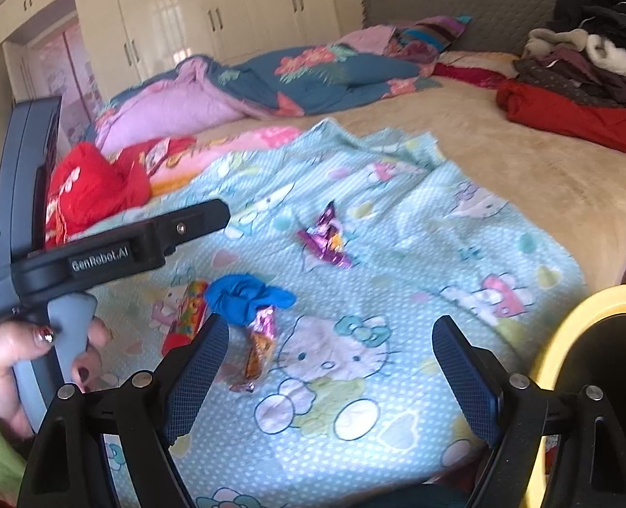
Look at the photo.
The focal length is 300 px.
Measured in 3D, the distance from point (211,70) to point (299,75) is 49.5 cm.
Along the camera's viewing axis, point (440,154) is 43.7 cm out.
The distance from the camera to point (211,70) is 104.2 cm.
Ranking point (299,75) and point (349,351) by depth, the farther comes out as point (299,75).
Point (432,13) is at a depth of 119.7 cm.
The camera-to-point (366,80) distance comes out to 84.0 cm.
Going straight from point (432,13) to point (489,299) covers 182.0 cm.
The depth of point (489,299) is 22.5 cm.
